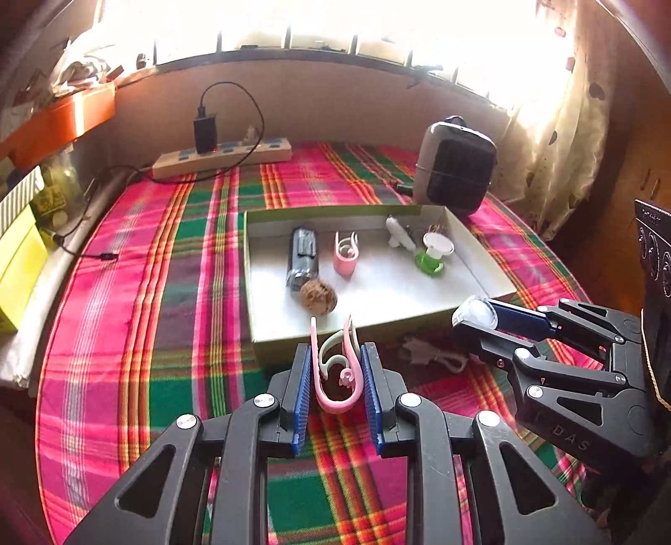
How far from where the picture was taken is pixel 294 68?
37.9cm

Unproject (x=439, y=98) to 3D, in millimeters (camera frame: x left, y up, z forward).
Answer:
(-259, 467, 483)

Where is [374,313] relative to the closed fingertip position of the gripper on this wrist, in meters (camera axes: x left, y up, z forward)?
(-0.033, 0.011, 0.085)

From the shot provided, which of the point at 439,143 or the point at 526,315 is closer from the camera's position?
the point at 526,315

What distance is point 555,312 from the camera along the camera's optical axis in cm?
12.3

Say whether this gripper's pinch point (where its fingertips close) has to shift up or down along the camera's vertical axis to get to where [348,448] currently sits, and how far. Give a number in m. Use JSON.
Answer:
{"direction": "down", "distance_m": 0.070}

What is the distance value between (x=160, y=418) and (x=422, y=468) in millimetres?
171

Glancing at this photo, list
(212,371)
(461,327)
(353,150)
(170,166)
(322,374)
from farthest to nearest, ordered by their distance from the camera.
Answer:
(353,150), (170,166), (212,371), (461,327), (322,374)

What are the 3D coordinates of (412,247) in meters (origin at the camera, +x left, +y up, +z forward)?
(-0.080, 0.039, 0.262)

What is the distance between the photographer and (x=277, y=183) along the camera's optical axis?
35.2cm

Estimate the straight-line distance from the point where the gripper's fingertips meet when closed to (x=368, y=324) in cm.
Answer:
4.0

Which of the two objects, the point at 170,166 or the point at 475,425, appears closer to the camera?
the point at 475,425

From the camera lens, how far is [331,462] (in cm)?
13.4

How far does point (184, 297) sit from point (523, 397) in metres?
0.249

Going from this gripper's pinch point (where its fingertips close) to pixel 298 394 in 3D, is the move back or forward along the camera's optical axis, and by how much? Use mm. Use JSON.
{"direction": "back", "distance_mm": 49}

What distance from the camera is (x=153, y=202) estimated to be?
0.982 feet

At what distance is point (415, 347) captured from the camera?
186mm

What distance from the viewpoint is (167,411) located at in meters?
0.136

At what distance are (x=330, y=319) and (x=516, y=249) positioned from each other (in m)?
0.330

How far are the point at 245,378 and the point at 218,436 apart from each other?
0.108 metres

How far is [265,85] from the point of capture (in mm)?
389

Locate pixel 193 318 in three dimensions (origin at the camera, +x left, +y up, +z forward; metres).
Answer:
(0.117, -0.027, 0.190)

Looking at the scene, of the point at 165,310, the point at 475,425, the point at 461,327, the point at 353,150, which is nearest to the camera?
the point at 475,425

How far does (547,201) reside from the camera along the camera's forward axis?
1.974ft

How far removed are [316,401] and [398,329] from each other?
7.7cm

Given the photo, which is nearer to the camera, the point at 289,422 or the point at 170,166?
the point at 289,422

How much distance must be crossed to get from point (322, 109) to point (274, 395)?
0.565 meters
